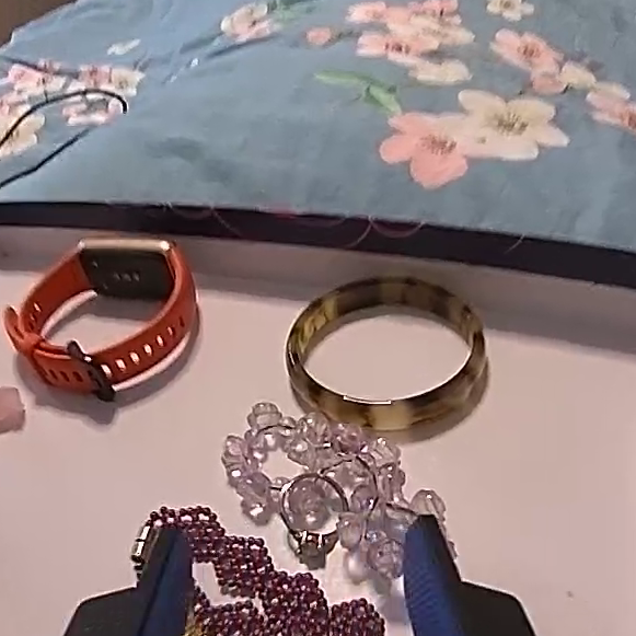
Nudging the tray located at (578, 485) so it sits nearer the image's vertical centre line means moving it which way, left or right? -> left
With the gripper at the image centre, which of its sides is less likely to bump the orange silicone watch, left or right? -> right
